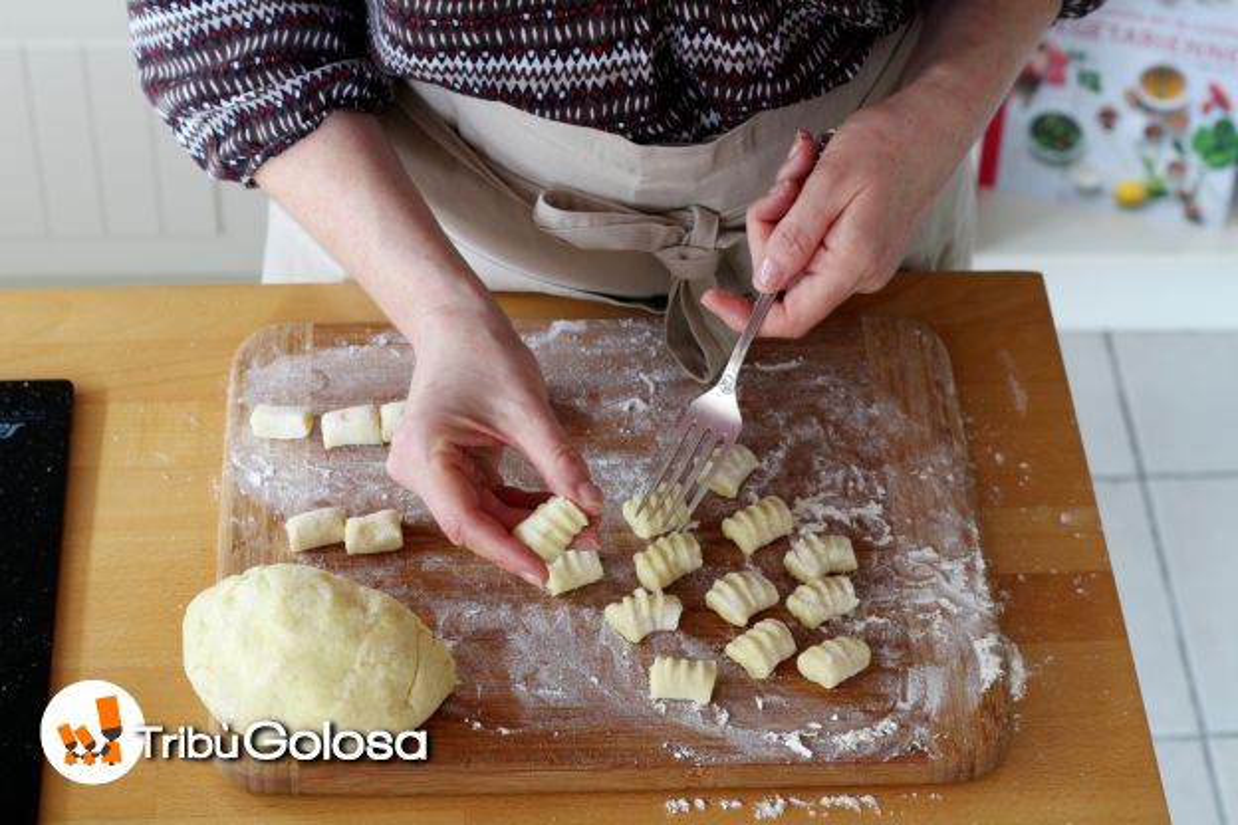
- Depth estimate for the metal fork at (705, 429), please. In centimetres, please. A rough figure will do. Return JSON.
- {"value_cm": 117}
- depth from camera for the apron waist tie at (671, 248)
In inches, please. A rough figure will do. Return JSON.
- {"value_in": 48}
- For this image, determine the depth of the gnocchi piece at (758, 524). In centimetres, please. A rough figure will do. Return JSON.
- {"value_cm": 115}
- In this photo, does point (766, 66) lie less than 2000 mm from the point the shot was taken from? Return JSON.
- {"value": true}
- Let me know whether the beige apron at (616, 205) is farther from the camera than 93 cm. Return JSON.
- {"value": true}
